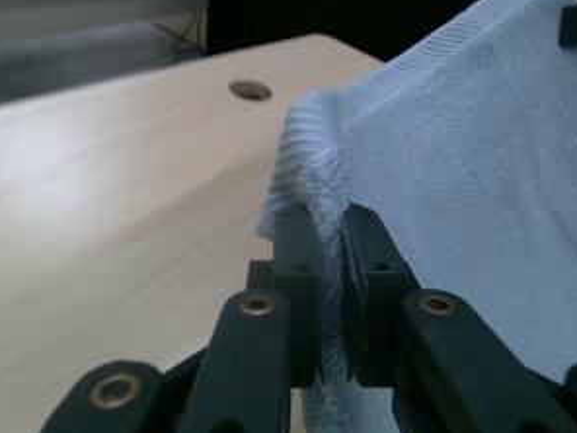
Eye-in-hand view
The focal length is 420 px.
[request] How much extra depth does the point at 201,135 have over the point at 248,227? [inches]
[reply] 2.9 in
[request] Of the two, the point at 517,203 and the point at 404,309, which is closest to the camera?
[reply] the point at 404,309
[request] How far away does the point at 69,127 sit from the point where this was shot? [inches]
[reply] 14.2 in
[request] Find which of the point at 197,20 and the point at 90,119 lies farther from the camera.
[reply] the point at 197,20
